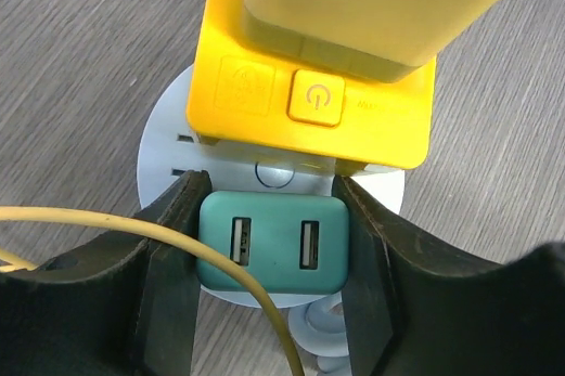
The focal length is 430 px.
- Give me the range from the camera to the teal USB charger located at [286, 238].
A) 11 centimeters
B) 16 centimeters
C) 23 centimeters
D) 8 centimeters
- A) 11 centimeters
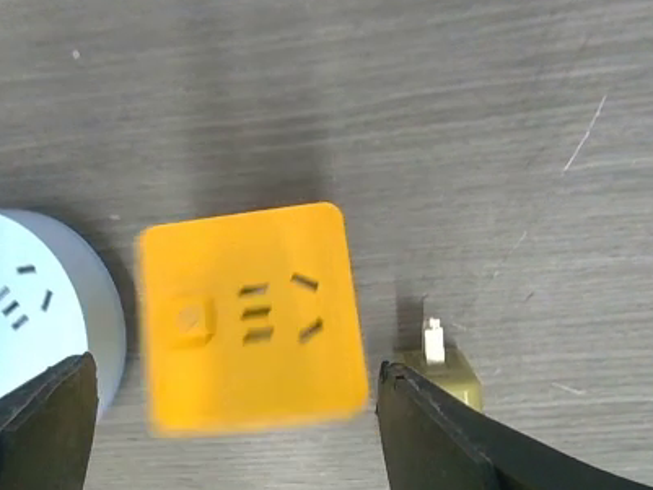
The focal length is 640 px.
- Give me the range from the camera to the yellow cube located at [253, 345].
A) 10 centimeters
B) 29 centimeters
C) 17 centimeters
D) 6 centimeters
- C) 17 centimeters
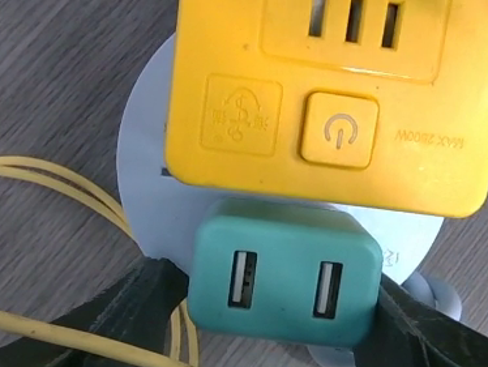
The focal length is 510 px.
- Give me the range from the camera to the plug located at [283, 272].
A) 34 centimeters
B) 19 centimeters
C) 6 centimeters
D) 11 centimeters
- D) 11 centimeters
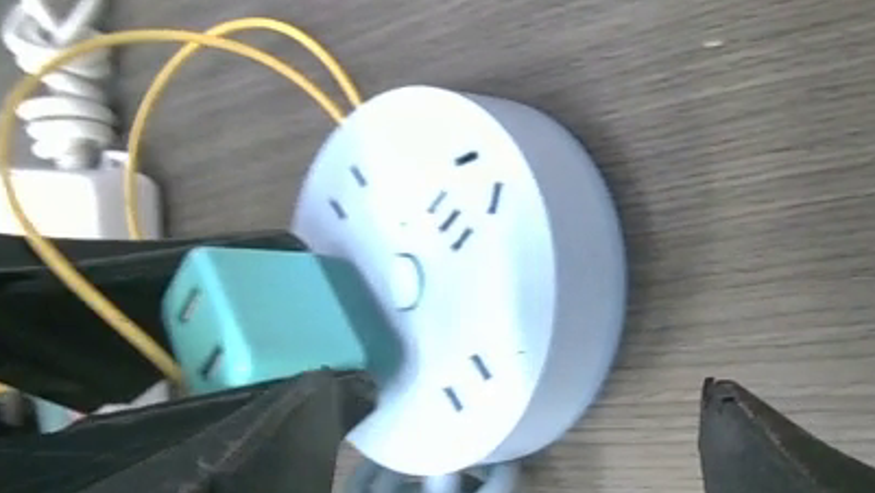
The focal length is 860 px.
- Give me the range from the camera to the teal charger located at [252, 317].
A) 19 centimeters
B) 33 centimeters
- A) 19 centimeters
